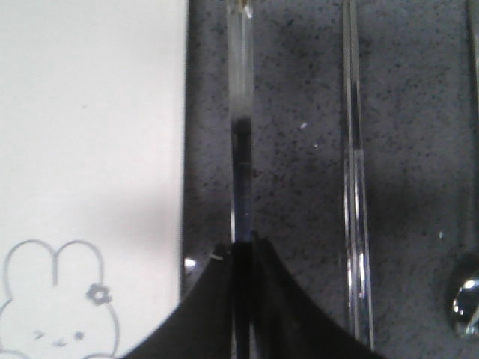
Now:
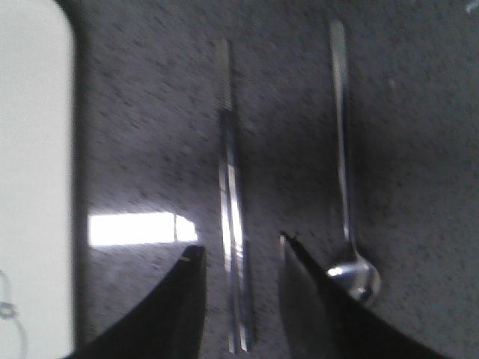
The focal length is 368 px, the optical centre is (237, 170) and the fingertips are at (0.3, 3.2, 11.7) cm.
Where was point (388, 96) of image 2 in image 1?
out of view
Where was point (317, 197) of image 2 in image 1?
[448, 194]
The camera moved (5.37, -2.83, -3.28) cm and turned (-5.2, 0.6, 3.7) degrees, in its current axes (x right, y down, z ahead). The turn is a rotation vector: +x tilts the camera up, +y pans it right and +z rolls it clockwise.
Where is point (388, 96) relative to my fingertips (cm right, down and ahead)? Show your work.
Match in image 1: out of view, so can't triangulate
Depth by eye ≈ 21.3 cm
Right of the camera = (x - centre x) · depth / focal length = (388 - 237) · 21.3 / 368 = 8.7 cm
Down from the camera = (y - centre y) · depth / focal length = (96 - 170) · 21.3 / 368 = -4.3 cm
Offset = (right, down, depth) - fingertips = (8.7, -4.3, 21.3) - (0.3, 3.2, 11.7) = (8.4, -7.5, 9.6) cm
Would closing now pinch that exact spot? no
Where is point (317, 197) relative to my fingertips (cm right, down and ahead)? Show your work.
Match in image 1: (448, 194)
Lens distortion: small
With the camera's turn undone = (448, 194) rotated by (5.2, -0.6, -3.7) degrees = (443, 147)
Shift in x = 443 - 317 = 126 px
Pixels from centre = 443 - 237 = 206 px
Depth = (focal length · move right - pixels from centre · move ahead) / shift = (368 · 5.37 - 206 · (-3.28)) / 126 = (1976.16 - (-675.68)) / 126 = 2651.84 / 126 = 21.0 cm
Right of the camera = (x - centre x) · depth / focal length = (317 - 237) · 21.0 / 368 = 4.6 cm
Down from the camera = (y - centre y) · depth / focal length = (197 - 170) · 21.0 / 368 = 1.5 cm
Offset = (right, down, depth) - fingertips = (4.6, 1.5, 21.0) - (0.3, 3.2, 11.7) = (4.3, -1.7, 9.3) cm
Would closing now pinch that exact spot? no
